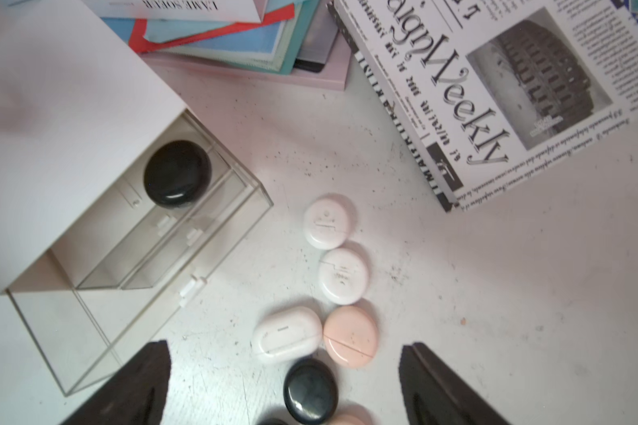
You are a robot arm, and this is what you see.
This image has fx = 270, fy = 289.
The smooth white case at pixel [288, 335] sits 6 in from the gripper's fingertips.
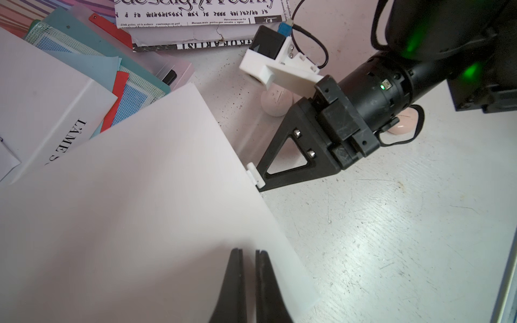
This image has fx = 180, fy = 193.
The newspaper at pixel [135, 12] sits 13 in from the gripper's fingertips.
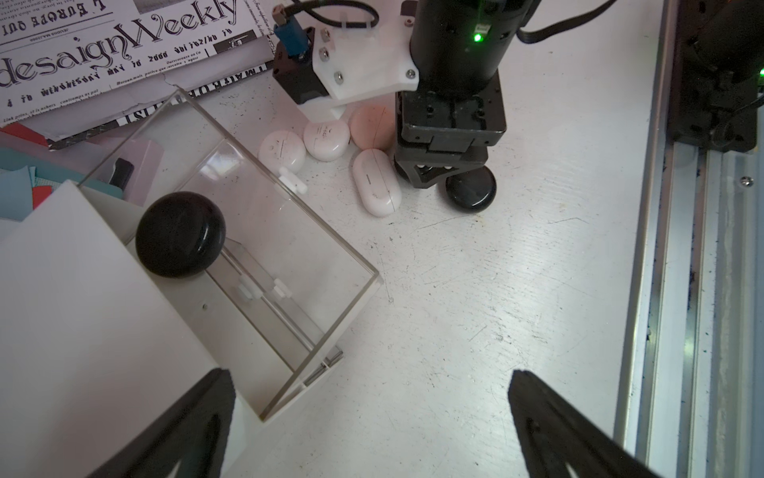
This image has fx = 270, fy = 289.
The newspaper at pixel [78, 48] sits 15 in from the gripper's fingertips.
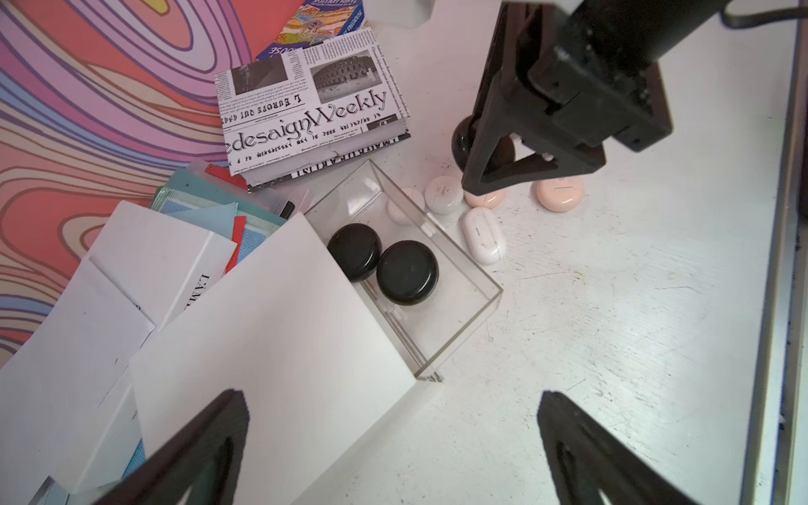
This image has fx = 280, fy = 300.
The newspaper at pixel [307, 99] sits 17 in from the gripper's fingertips.
